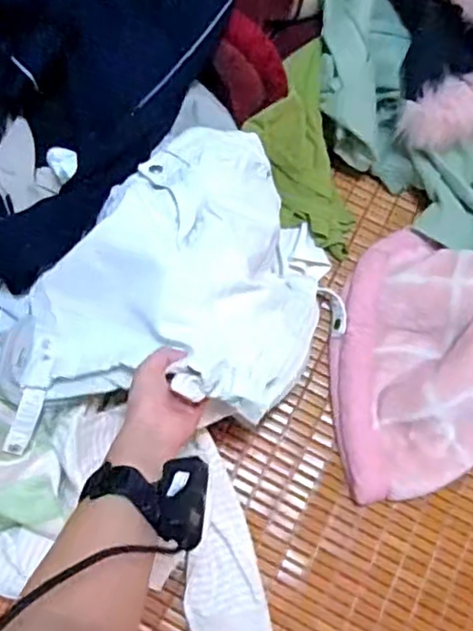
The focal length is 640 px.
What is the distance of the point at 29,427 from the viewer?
71.9 cm

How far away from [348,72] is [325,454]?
0.500 meters

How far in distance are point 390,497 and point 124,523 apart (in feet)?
1.379

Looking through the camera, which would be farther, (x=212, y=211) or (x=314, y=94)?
(x=314, y=94)

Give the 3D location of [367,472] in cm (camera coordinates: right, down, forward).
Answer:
(15.8, 19.0, 78.2)

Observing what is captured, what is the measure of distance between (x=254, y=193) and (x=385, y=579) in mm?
487

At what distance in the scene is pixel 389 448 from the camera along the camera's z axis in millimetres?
792

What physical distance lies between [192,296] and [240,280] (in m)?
0.061

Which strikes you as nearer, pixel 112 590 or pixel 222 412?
pixel 112 590

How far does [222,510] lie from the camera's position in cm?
75.3

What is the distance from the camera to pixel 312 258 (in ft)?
2.913

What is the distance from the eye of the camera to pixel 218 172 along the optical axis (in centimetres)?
73.9

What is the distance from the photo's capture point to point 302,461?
817mm

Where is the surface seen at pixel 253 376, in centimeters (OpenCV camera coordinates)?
(1.7, 6.2, 65.9)

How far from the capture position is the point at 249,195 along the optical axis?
76.3 cm

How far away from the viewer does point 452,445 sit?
0.801m

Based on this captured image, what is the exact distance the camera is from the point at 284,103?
848 mm

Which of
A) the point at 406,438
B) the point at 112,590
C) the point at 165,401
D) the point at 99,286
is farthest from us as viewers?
the point at 406,438

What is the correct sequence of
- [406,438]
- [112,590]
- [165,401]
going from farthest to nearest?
[406,438]
[165,401]
[112,590]

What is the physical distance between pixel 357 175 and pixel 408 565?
0.535 metres

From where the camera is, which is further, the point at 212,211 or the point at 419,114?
the point at 419,114

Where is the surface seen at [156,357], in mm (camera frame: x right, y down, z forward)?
(-78, 40, 619)

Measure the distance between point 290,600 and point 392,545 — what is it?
0.458ft
